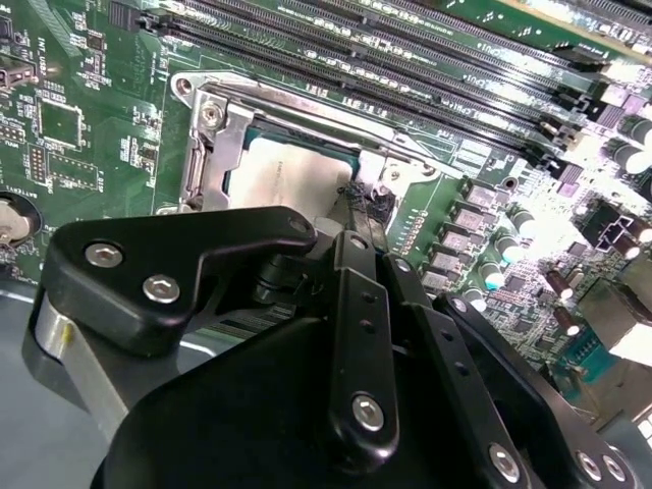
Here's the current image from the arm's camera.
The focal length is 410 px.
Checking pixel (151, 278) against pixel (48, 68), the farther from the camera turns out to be pixel (48, 68).
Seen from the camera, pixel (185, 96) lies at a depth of 144mm.
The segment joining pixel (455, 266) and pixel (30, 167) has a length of 182mm.
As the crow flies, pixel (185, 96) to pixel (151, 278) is 93mm.
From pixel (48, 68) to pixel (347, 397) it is 157mm.
